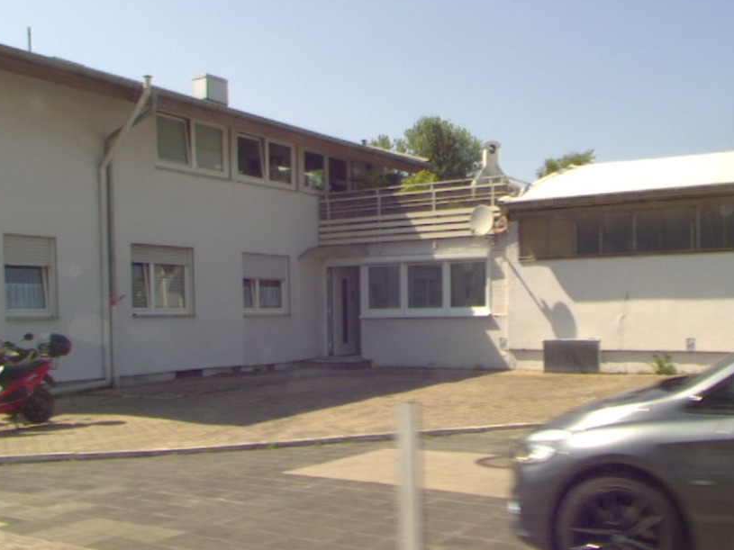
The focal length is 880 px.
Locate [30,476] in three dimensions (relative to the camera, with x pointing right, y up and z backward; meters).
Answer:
(-3.11, -1.79, -8.16)

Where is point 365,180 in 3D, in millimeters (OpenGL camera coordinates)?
(-25, 2215, -22012)

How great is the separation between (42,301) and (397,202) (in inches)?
339

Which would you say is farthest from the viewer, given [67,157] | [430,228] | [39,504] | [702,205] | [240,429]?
[430,228]

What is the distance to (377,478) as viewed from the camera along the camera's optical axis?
7.76 meters

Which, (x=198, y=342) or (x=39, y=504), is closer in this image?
(x=39, y=504)

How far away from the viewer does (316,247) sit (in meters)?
21.5

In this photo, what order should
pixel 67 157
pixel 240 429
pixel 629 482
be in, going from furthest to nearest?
pixel 67 157
pixel 240 429
pixel 629 482

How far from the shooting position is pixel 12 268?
18.1 m

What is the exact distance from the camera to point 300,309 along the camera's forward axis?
69.7 ft

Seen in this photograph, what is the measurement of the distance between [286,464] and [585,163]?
1639cm

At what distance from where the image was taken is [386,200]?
21061 mm

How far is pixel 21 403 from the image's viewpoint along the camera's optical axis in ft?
38.6

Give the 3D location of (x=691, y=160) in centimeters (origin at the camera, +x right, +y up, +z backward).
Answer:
(742, 249, -2022)

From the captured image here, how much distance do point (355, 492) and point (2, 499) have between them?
111 inches

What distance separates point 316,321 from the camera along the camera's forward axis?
857 inches

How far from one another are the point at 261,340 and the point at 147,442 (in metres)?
9.78

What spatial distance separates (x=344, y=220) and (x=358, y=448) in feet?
40.4

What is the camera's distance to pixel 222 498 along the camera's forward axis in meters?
6.98

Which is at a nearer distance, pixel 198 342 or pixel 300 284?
pixel 198 342

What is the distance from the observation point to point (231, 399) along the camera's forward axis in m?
14.2

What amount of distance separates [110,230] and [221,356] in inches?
151
